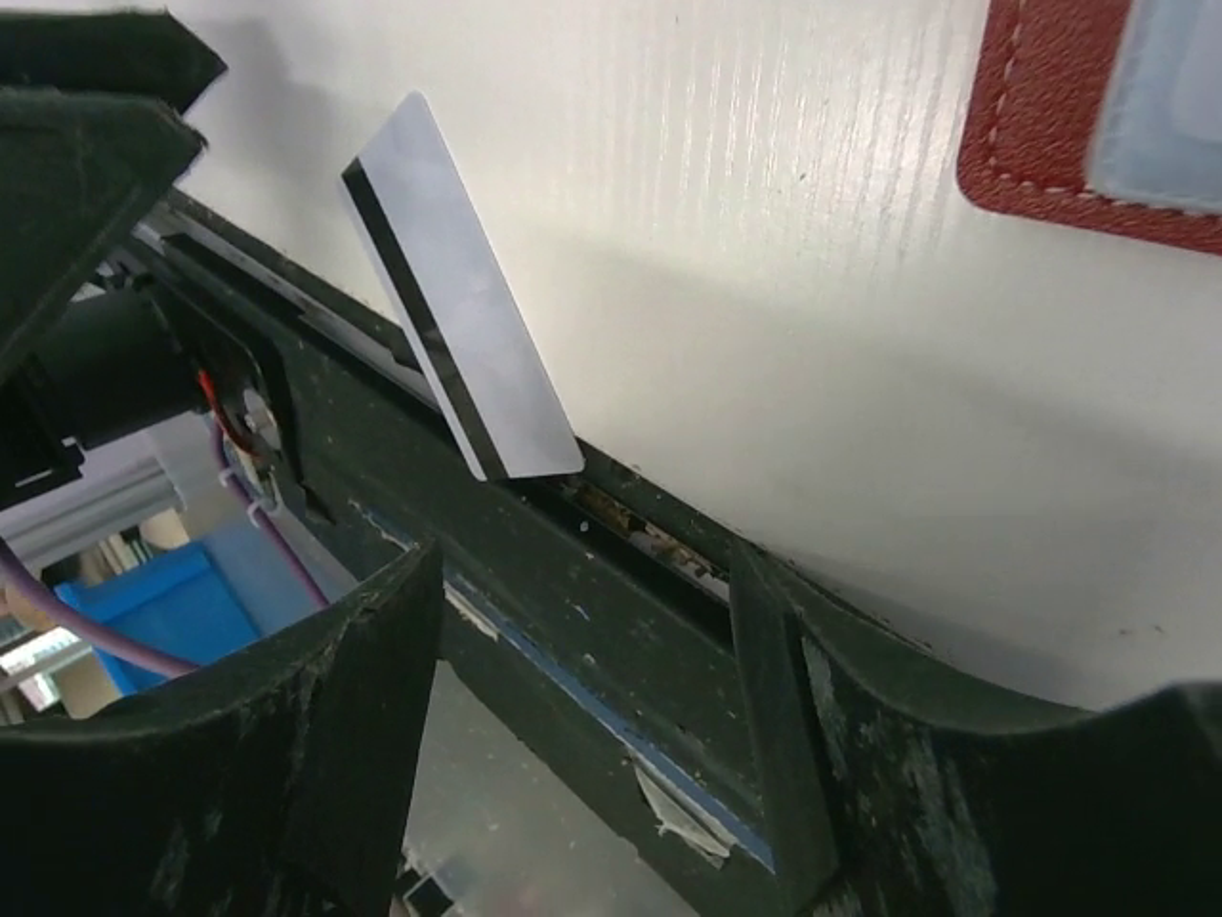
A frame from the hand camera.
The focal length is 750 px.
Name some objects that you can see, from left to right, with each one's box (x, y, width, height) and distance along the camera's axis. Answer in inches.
- blue plastic bin: [55, 544, 205, 151], 26.0 in
- brown leather wallet: [959, 0, 263, 254], 2.8 in

